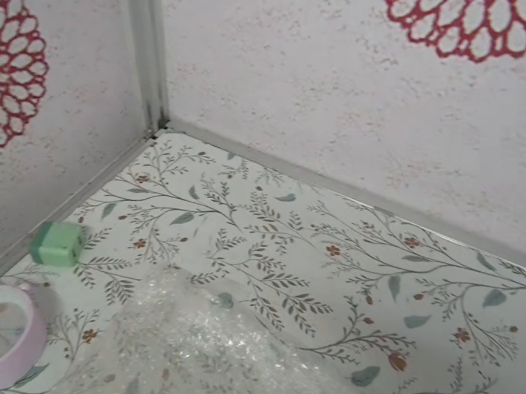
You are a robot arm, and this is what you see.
What's the minimum gripper opening that fits around the green cube, in inches? Leave out the unit.
2.0

